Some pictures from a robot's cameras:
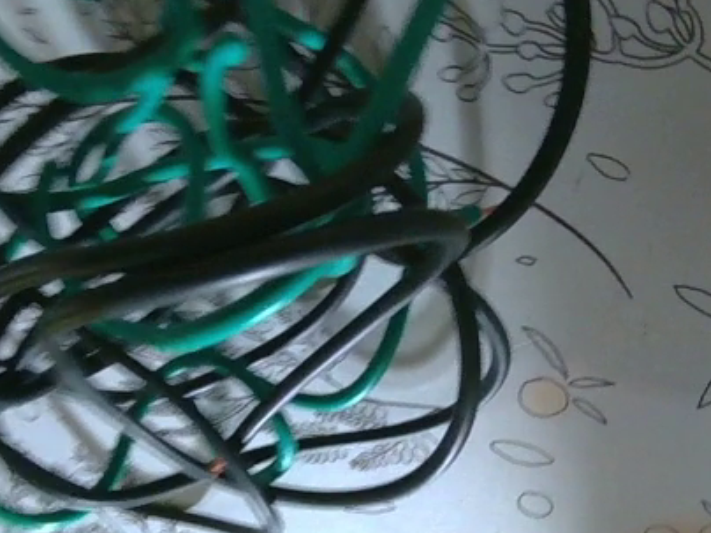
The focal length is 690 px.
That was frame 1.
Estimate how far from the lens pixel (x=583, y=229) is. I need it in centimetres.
11.6
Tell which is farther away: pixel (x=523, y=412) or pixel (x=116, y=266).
pixel (x=523, y=412)
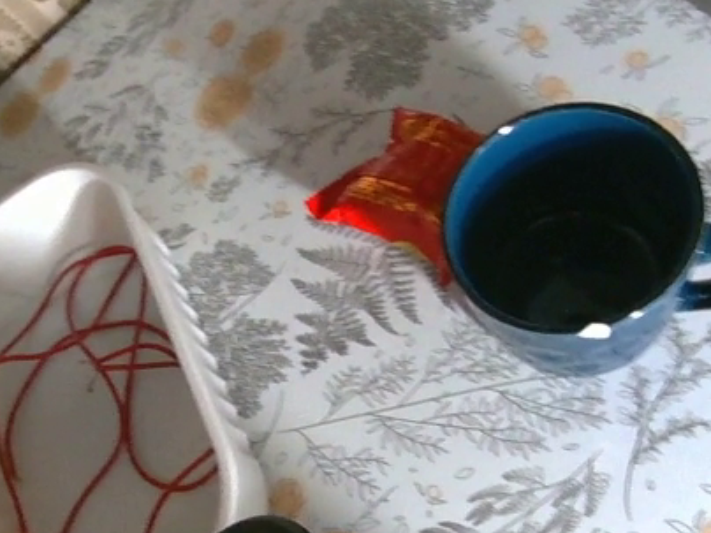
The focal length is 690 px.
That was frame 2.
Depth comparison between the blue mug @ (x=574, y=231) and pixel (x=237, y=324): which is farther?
pixel (x=237, y=324)
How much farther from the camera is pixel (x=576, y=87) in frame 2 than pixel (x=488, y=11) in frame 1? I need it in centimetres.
25.0
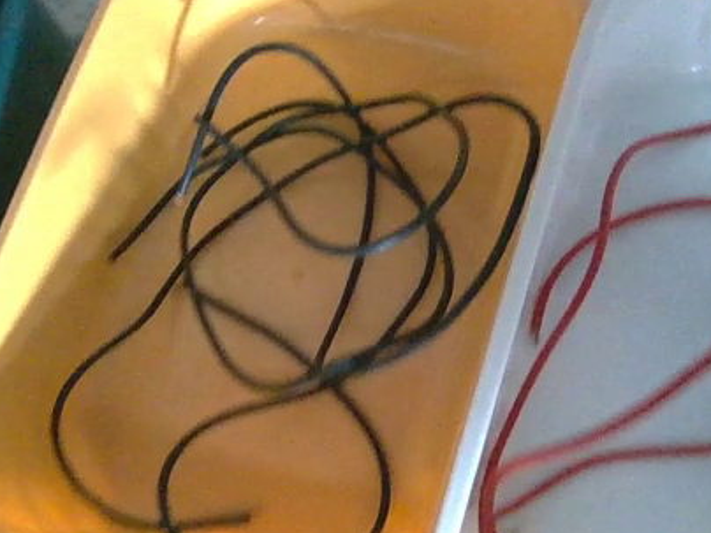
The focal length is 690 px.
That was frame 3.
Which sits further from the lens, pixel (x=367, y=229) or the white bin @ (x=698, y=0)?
pixel (x=367, y=229)
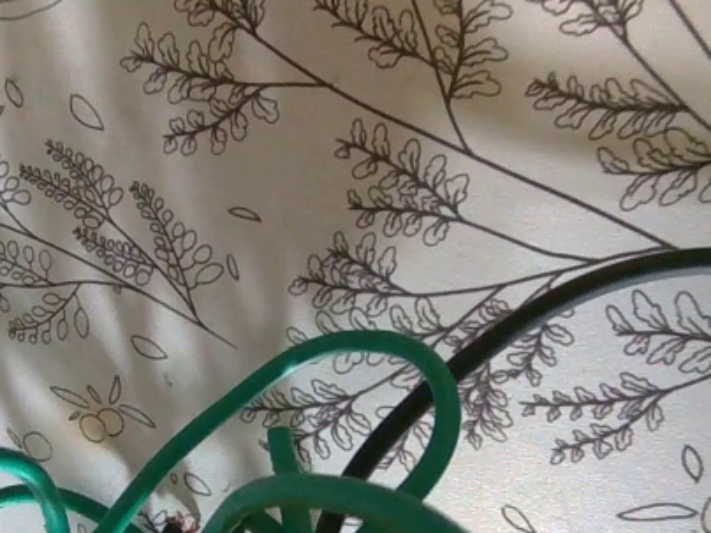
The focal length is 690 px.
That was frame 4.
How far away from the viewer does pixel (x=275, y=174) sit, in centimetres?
9.7
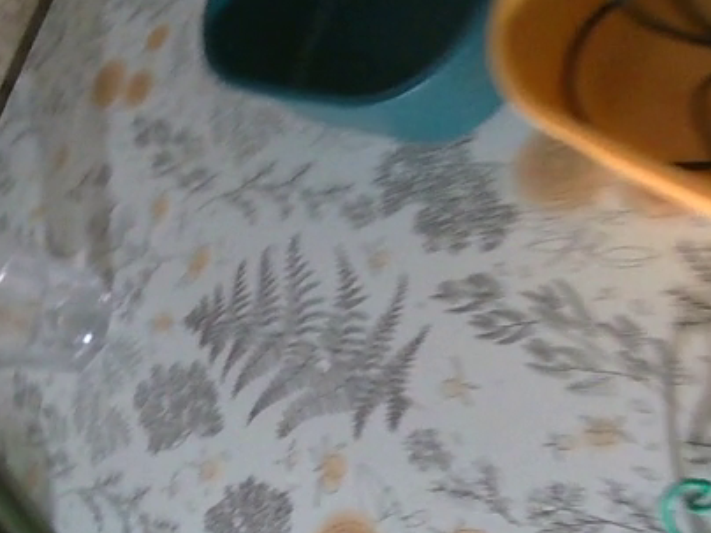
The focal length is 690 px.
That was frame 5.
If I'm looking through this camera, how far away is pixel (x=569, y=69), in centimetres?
28.7
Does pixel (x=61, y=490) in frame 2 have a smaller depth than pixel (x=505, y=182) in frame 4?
no
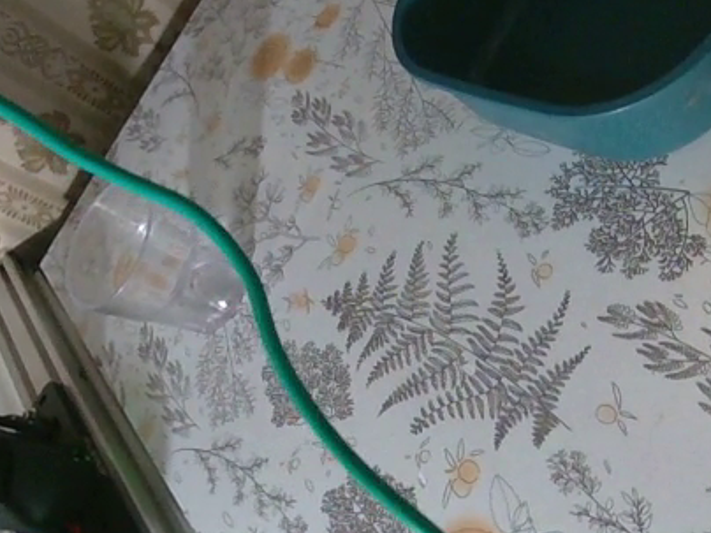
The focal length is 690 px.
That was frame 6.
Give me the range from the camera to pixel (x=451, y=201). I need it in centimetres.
37.5
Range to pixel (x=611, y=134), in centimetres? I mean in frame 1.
11.1
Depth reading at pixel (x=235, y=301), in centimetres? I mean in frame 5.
37.6
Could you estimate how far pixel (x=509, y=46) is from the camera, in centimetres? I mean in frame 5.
25.0
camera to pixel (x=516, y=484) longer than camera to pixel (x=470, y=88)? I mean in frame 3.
no
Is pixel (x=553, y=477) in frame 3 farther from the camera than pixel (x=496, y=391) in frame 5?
no
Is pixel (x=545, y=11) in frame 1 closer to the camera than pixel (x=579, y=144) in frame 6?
yes
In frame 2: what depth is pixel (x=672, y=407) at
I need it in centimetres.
29.1
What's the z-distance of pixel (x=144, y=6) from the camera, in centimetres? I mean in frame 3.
25.2
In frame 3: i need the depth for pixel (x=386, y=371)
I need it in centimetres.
25.0
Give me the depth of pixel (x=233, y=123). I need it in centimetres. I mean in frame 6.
52.4
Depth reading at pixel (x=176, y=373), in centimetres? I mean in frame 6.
46.3
